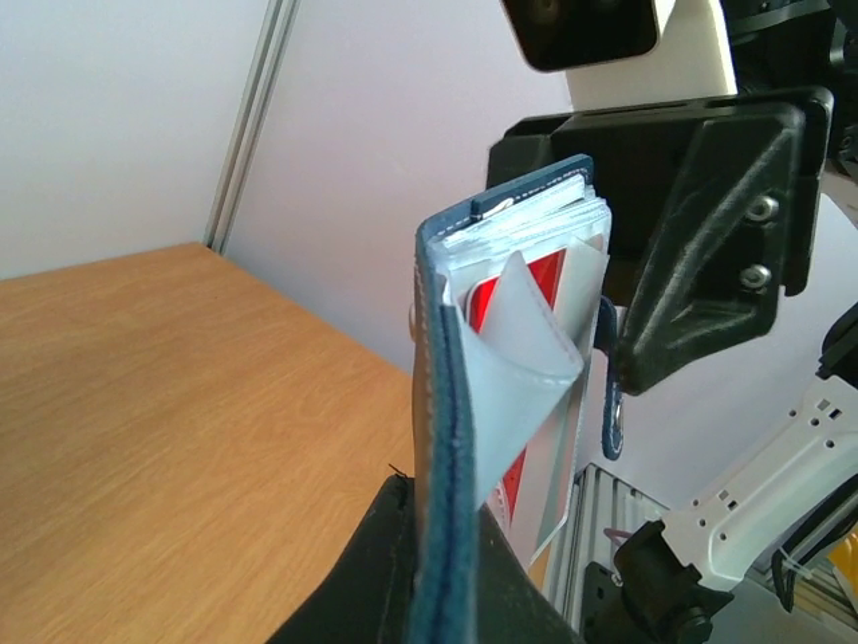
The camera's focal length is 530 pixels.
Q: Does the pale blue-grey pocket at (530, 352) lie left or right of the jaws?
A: Right, as far as I can tell.
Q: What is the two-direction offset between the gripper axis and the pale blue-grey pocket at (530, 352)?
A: Shift 18 mm to the right and 25 mm up.
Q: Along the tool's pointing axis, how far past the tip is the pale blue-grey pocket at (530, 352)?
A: 13 mm or so.
